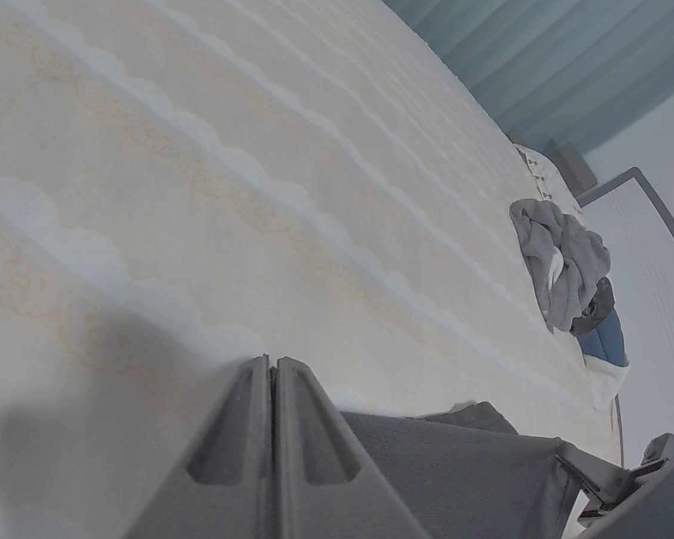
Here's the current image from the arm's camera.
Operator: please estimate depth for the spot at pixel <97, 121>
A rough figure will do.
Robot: approximately 9 cm
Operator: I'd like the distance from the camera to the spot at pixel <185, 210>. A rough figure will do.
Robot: approximately 10 cm
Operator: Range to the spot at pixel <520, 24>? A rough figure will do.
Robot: approximately 99 cm
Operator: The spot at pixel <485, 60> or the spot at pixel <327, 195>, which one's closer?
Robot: the spot at pixel <327, 195>
